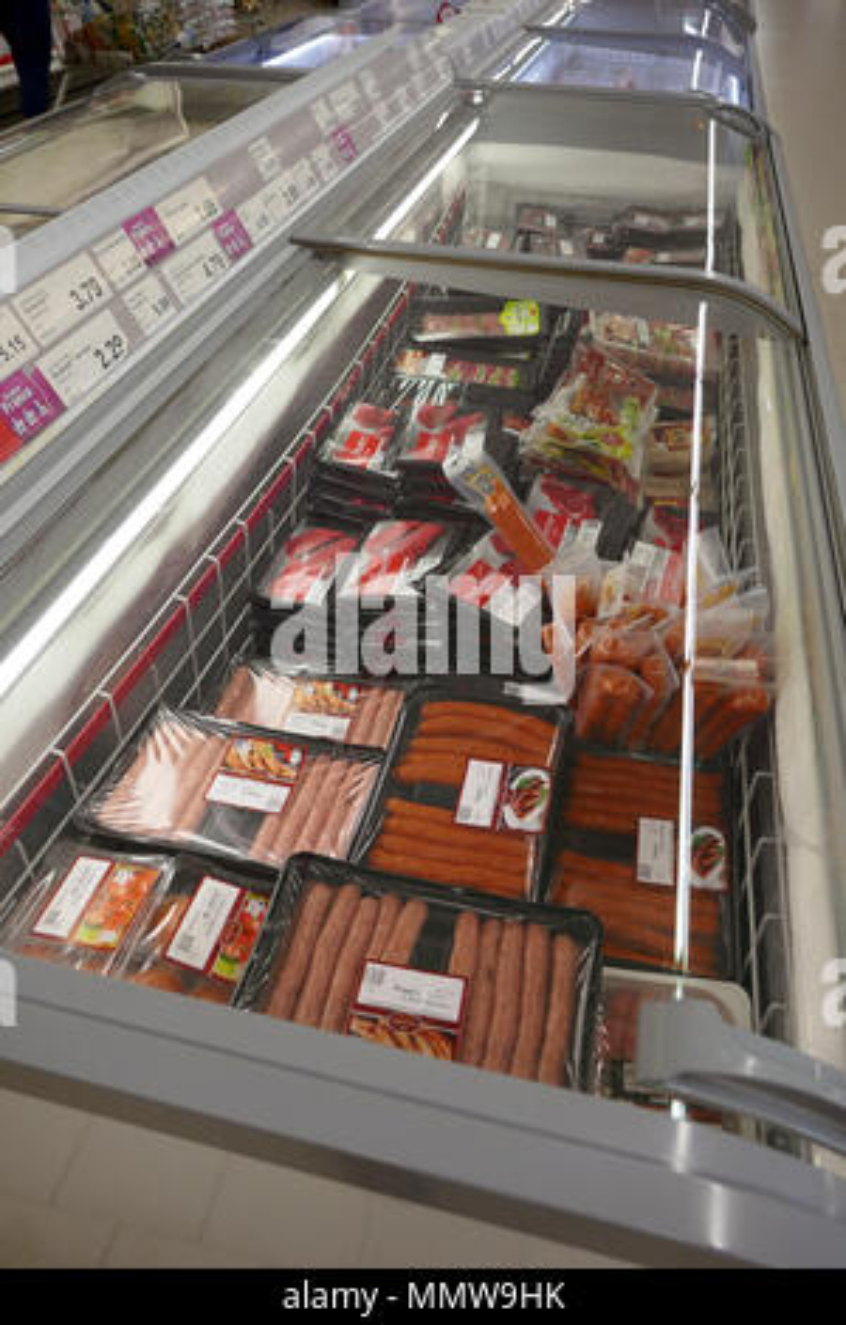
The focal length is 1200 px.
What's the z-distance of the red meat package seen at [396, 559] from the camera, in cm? The depth of the red meat package seen at [396, 559] is 139.9 cm.
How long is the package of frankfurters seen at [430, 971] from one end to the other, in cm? The longest visible dimension of the package of frankfurters seen at [430, 971] is 28.1 cm.
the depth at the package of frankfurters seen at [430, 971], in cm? The estimated depth of the package of frankfurters seen at [430, 971] from the camera is 99.0 cm.
